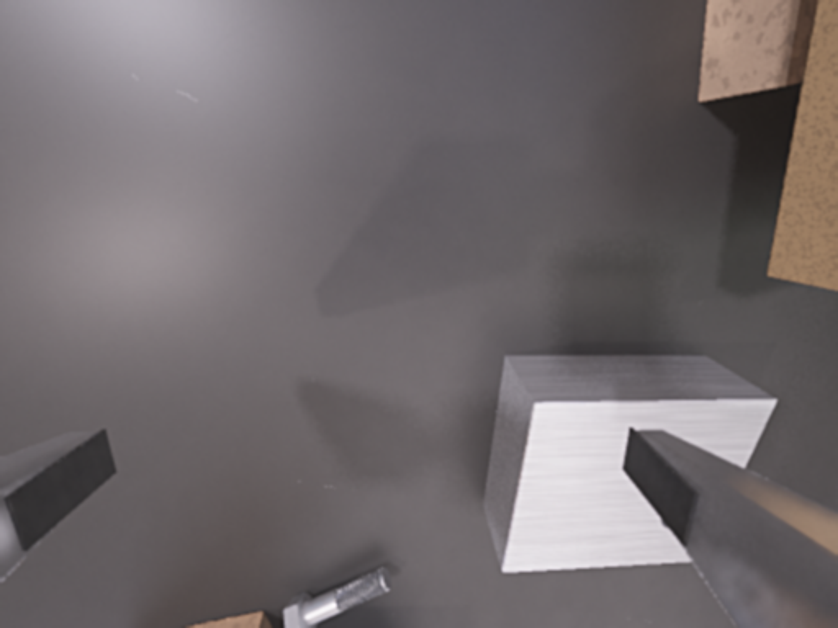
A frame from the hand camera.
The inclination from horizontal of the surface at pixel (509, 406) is 90 deg.
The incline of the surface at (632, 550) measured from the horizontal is 0 deg.
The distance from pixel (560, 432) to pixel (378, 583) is 121 mm.
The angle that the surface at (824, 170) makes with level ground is 78 deg.
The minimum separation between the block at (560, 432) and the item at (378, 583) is 58 mm.
